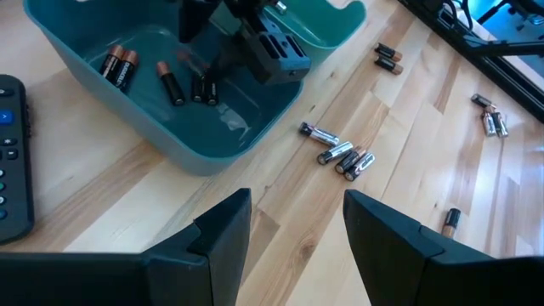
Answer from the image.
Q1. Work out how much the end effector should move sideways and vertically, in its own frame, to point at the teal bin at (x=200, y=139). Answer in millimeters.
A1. left: 87 millimeters, then down: 25 millimeters

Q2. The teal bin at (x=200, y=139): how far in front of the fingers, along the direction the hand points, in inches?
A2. 6.8 inches

